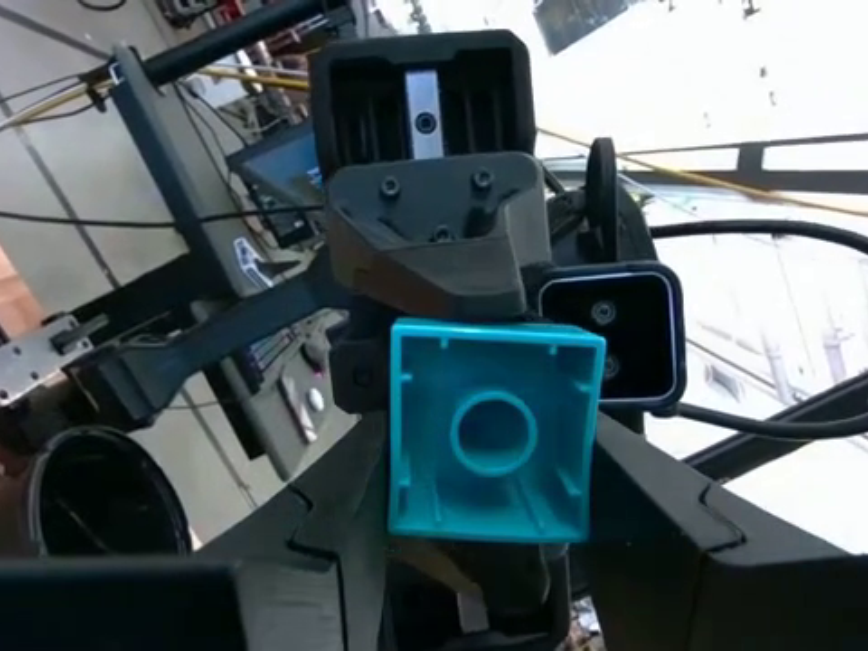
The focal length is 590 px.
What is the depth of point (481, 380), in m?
0.098
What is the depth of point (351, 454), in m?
0.085
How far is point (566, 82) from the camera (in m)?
3.243
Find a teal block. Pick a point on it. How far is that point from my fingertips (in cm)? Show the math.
Where the fingertips would meet: at (482, 433), depth ≈ 11.0 cm
Teal block: at (496, 431), depth ≈ 9.9 cm
Ahead = object depth - fingertip depth = 9.9 - 11.0 = -1.1 cm
Right of the fingertips ≈ 0.1 cm
Down from the fingertips ≈ -0.2 cm
Distance = sqrt(ahead^2 + right^2 + down^2) = sqrt((-1.1)^2 + 0.1^2 + (-0.2)^2) = 1.1 cm
